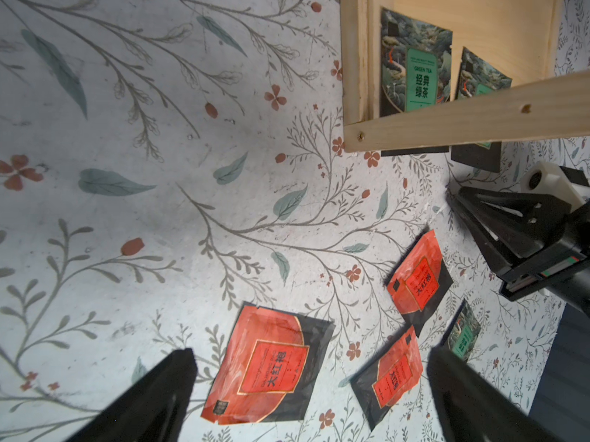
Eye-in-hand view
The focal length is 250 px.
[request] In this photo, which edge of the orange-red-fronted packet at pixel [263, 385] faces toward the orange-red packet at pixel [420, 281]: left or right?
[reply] Right
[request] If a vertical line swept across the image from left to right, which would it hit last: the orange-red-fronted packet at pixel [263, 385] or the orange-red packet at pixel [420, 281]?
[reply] The orange-red packet
